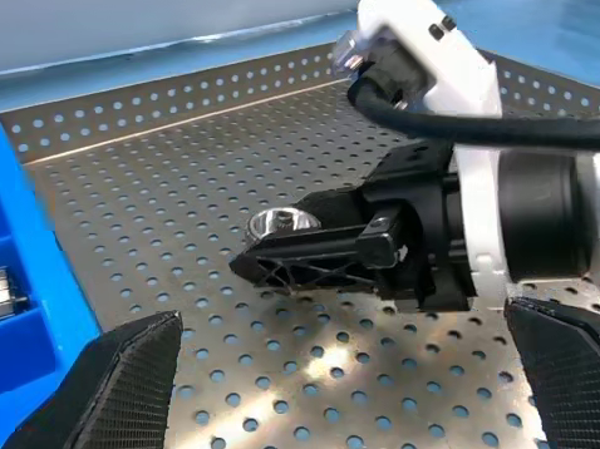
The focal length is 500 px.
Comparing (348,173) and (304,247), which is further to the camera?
(348,173)

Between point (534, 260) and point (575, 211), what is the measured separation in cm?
2.2

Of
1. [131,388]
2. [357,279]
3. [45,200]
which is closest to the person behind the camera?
[131,388]

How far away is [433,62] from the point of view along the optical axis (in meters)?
0.165

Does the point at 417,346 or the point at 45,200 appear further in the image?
the point at 45,200

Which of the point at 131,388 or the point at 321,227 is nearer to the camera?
the point at 131,388

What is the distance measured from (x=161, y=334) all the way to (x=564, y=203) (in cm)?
13.3

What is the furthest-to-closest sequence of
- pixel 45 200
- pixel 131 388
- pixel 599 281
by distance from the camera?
pixel 45 200, pixel 599 281, pixel 131 388

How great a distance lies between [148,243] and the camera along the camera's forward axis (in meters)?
0.333

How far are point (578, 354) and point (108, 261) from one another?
293 millimetres

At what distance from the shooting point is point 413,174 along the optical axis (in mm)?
186

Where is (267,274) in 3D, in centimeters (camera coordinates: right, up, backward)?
(-1.6, -2.5, -25.1)

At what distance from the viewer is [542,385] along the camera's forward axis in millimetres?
91

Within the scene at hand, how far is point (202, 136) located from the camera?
45.6 cm

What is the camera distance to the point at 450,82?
6.47 inches

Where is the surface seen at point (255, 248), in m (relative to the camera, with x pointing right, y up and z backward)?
(-0.021, -0.012, -0.244)

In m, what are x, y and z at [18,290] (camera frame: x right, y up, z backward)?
(-0.147, -0.035, -0.259)

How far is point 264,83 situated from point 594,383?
48.1cm

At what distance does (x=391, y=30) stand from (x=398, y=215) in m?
0.064

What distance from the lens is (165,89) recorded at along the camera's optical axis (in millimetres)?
456

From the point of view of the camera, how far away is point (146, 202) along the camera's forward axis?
1.220ft

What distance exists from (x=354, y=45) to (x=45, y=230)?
167mm

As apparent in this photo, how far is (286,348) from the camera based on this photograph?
263 mm
